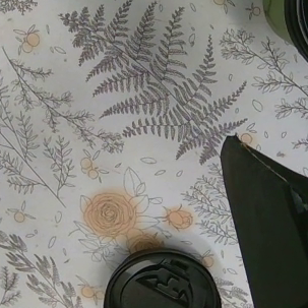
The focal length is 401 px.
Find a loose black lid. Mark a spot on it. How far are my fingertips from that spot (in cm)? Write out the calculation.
Where the fingertips would meet: pixel (109, 148), depth ≈ 14.9 cm
Loose black lid: pixel (162, 296), depth ≈ 32.4 cm
Forward = object depth - fingertip depth = 32.4 - 14.9 = 17.5 cm
Right of the fingertips ≈ 4.1 cm
Down from the fingertips ≈ 14.4 cm
Distance = √(forward² + right² + down²) = √(17.5² + 4.1² + 14.4²) = 23.0 cm
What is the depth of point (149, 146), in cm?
31.2
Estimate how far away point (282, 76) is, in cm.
29.0
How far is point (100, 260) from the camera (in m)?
0.338
